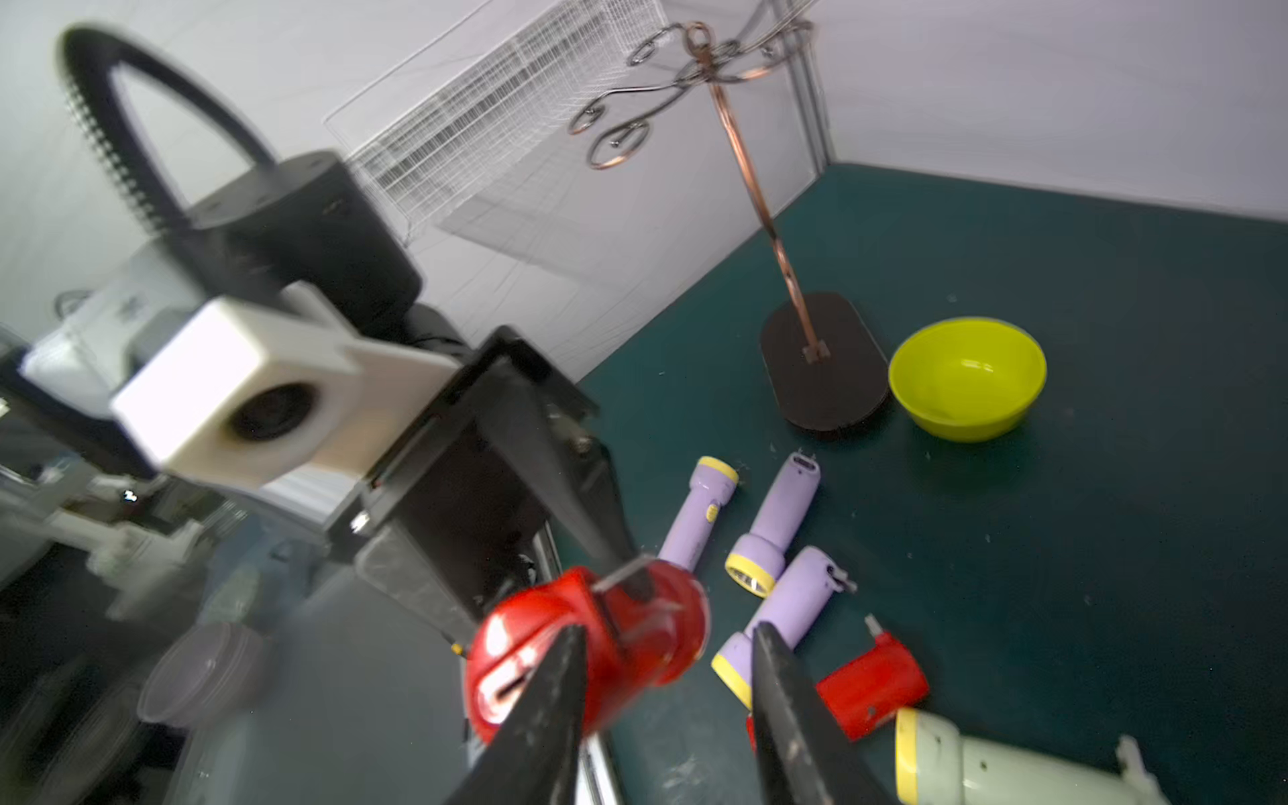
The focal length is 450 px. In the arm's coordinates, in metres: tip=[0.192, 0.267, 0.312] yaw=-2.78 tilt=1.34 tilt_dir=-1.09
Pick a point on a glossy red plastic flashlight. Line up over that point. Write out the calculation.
Glossy red plastic flashlight: at (646, 638)
Going straight down, the gripper lands: below the image
Offset right in the image ≈ -0.012 m
Offset up in the image ≈ 0.010 m
Image right, in the arm's axes = (cos(yaw), sin(yaw)) = (cos(-2.78), sin(-2.78)) = (-0.935, -0.354)
Image up, in the arm's axes = (-sin(yaw), cos(yaw)) = (0.354, -0.935)
Move = offset right × image right + offset up × image up = -0.012 × (-0.935, -0.354) + 0.010 × (0.354, -0.935) = (0.015, -0.005) m
New position = tip + move = (0.192, 0.267) + (0.015, -0.005) = (0.207, 0.262) m
Length of the move = √(0.015² + (-0.005)²) = 0.016 m
Lined up before the move (within 0.02 m)? 0.016 < 0.02, so yes
